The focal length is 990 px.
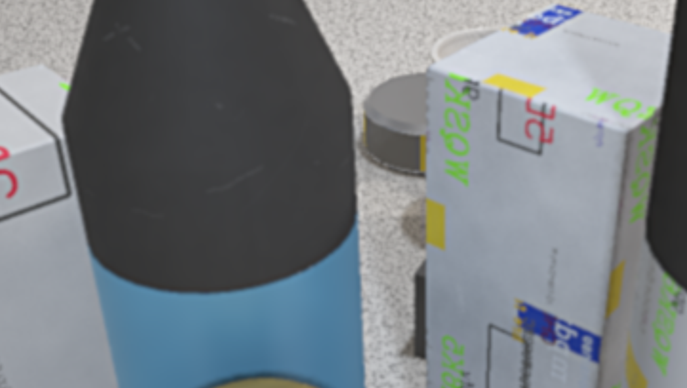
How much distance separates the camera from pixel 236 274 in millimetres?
254

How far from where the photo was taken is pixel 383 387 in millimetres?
443

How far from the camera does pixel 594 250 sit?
292 mm

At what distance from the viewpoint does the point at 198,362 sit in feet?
0.878
